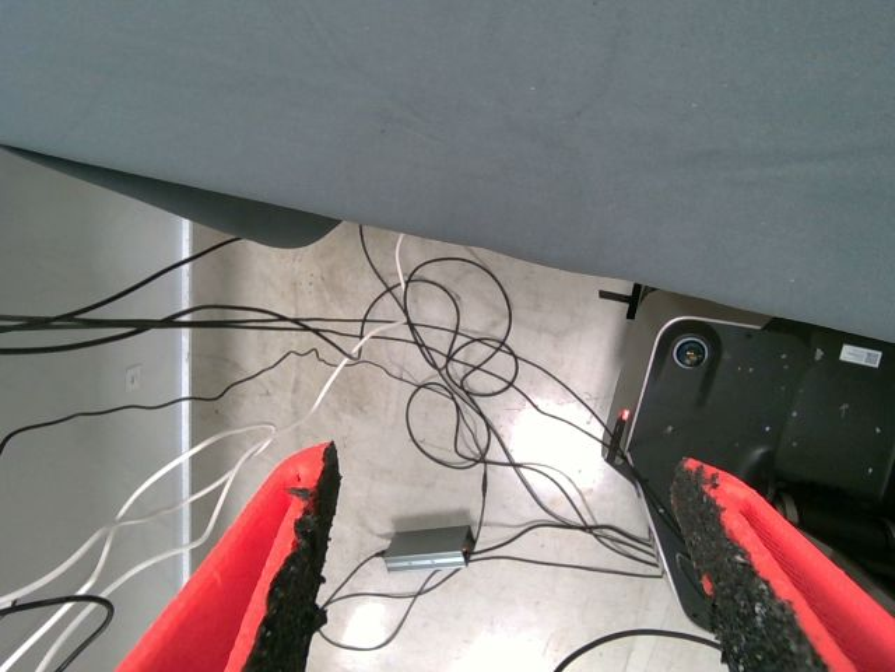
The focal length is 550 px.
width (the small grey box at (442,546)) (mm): 103
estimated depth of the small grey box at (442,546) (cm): 136.8
